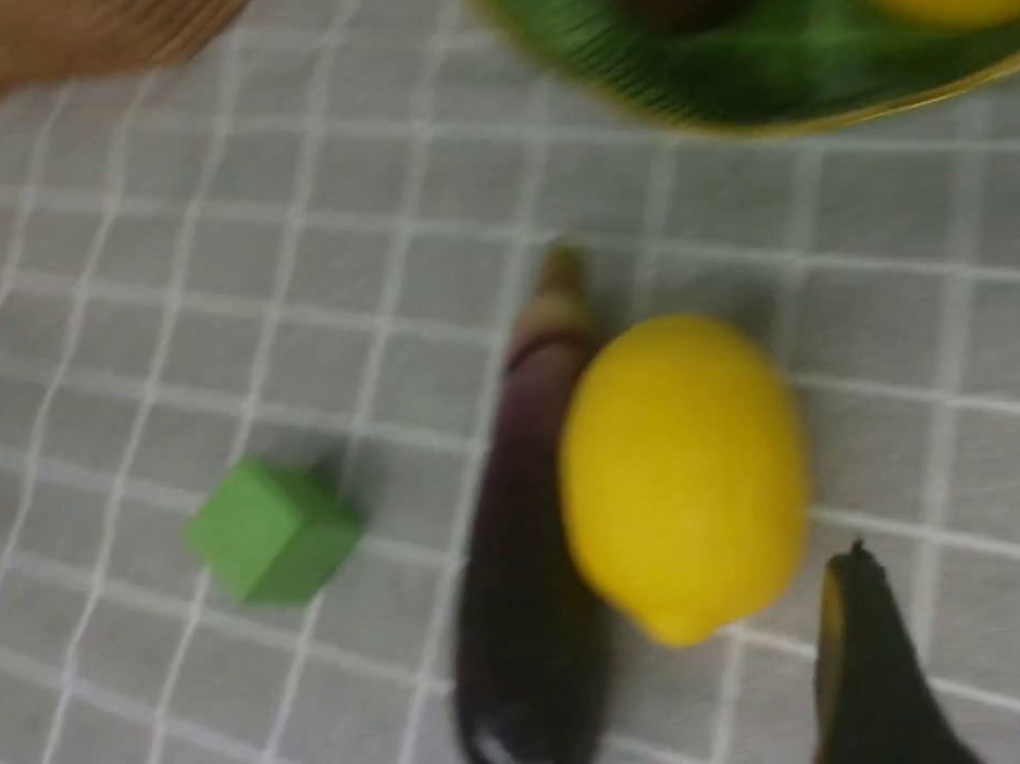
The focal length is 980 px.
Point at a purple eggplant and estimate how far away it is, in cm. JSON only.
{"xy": [531, 629], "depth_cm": 26.4}
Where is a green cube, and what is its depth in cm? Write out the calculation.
Pixel: (274, 534)
Edges: (217, 491), (325, 582)
Apparent span = √((325 - 217)² + (582 - 491)²) = 141 px
Actual span ≈ 4.7 cm
Depth = focal length · actual span / apparent span = 980 · 4.7 / 141 = 32.7 cm
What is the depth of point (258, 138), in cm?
42.0
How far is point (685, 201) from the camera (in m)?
0.338
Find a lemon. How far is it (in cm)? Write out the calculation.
Pixel: (685, 466)
Edges: (675, 316), (694, 643)
Apparent span = √((694 - 675)² + (643 - 316)²) = 328 px
Actual span ≈ 8.8 cm
Depth = focal length · actual span / apparent span = 980 · 8.8 / 328 = 26.3 cm
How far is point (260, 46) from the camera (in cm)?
43.2
